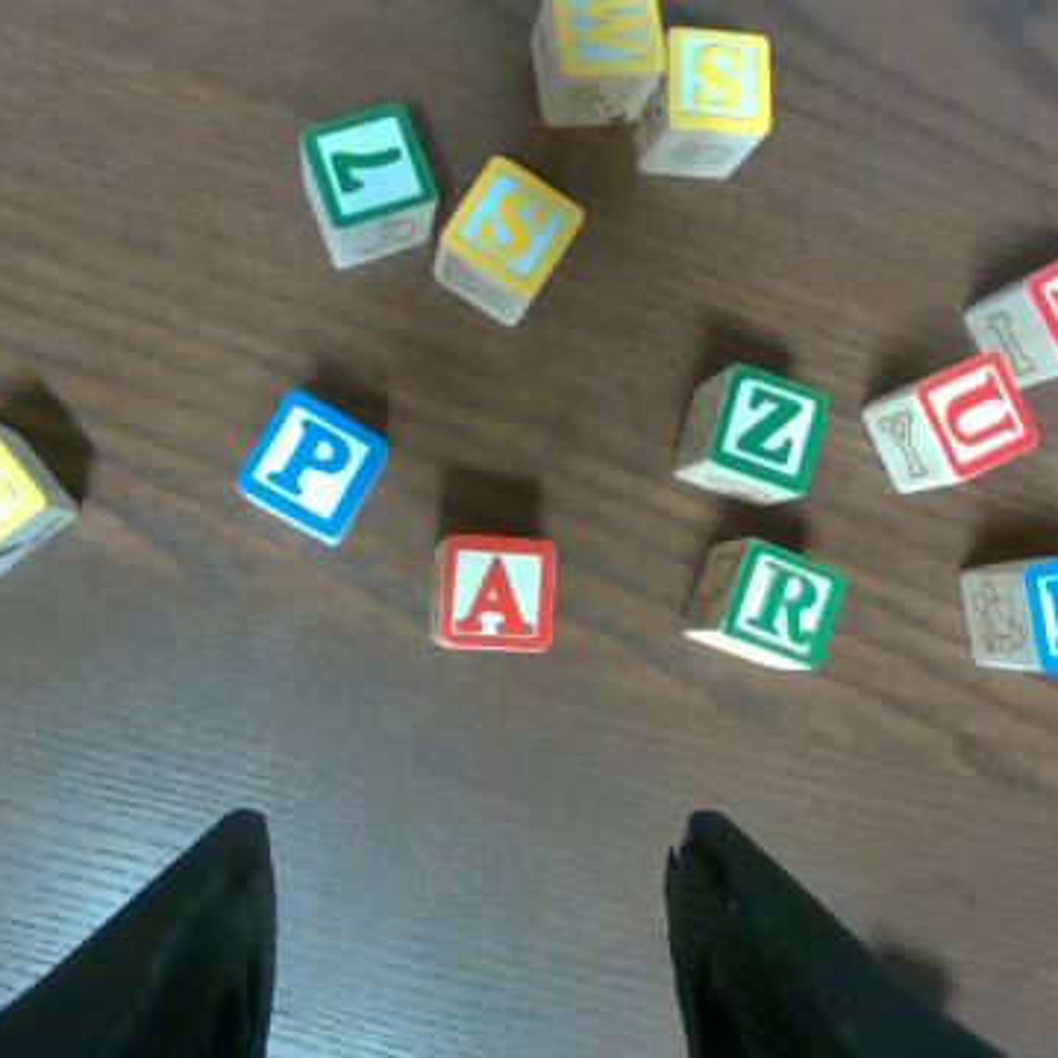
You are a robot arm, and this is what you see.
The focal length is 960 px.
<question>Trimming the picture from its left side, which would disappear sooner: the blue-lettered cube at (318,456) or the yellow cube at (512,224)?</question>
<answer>the blue-lettered cube</answer>
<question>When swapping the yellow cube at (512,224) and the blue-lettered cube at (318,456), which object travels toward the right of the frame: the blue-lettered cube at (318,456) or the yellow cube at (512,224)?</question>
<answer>the blue-lettered cube</answer>
